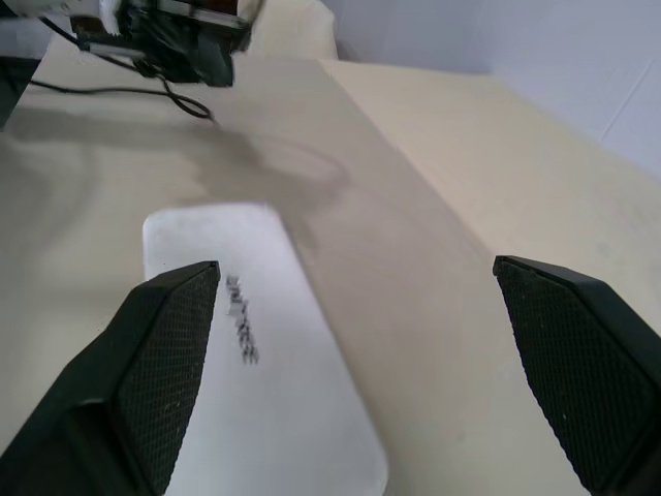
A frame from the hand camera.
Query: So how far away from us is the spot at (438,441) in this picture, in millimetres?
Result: 202 millimetres
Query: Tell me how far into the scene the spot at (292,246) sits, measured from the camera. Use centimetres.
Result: 31.2 centimetres
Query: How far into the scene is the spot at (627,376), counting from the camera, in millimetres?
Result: 60 millimetres
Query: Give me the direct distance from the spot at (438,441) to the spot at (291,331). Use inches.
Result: 3.9 inches
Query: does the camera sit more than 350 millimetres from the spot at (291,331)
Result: No
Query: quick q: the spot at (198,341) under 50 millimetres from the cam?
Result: No
